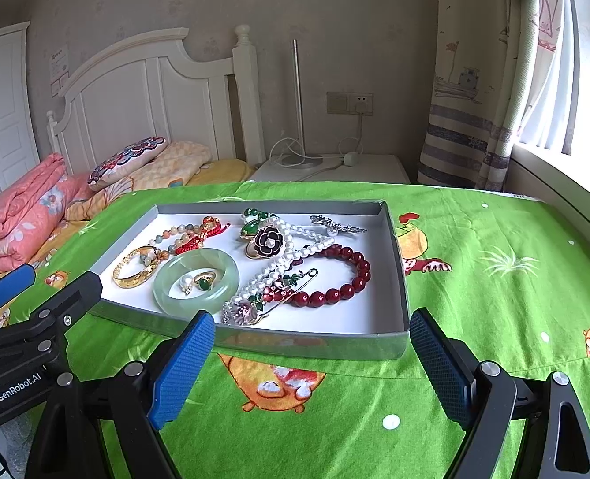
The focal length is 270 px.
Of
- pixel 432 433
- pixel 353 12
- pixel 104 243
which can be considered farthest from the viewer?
pixel 353 12

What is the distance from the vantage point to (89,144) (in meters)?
1.170

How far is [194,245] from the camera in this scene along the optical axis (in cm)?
28.0

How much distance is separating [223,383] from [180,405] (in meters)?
0.093

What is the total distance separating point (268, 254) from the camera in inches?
10.24

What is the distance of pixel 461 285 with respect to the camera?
202 mm

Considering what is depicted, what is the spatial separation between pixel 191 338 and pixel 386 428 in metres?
0.117

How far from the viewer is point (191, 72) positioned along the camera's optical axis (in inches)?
35.48

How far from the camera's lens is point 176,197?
42.2 centimetres

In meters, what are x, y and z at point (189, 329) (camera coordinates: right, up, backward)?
(-0.040, -0.034, -0.094)

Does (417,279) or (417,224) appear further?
(417,224)

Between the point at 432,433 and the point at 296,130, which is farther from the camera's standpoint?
the point at 296,130

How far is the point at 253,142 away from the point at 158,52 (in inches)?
24.52

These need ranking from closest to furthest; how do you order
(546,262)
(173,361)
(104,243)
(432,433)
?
(173,361) → (432,433) → (546,262) → (104,243)

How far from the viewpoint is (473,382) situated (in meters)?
0.058

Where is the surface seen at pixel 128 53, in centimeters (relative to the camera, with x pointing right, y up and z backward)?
(-79.3, 85.8, -85.7)

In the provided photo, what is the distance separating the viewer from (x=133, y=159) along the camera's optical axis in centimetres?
83.3

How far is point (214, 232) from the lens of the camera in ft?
1.000

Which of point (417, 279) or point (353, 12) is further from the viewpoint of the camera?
point (353, 12)

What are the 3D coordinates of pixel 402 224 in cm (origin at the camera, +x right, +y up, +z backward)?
(12.2, 1.8, -29.4)

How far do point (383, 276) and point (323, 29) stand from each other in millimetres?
973

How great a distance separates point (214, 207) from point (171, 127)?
978 mm

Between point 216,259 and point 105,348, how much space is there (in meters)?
0.135
